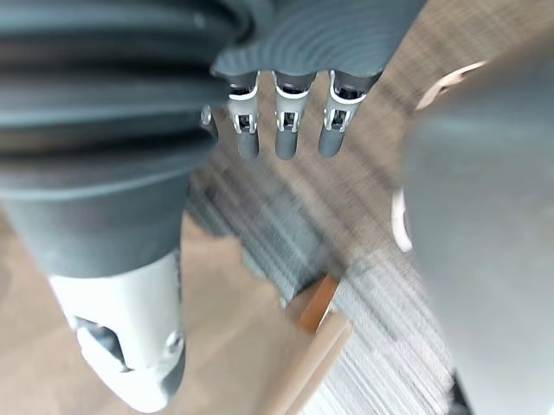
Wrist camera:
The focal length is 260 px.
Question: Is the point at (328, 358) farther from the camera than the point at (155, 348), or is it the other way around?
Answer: Between the point at (328, 358) and the point at (155, 348), the one lying at greater depth is the point at (328, 358).

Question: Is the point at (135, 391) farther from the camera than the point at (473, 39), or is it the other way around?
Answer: Between the point at (135, 391) and the point at (473, 39), the one lying at greater depth is the point at (473, 39).

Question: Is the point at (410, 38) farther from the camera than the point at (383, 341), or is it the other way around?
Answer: Between the point at (410, 38) and the point at (383, 341), the one lying at greater depth is the point at (383, 341).

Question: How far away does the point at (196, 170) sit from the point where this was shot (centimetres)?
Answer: The point at (196, 170) appears at a camera distance of 76.8 centimetres.

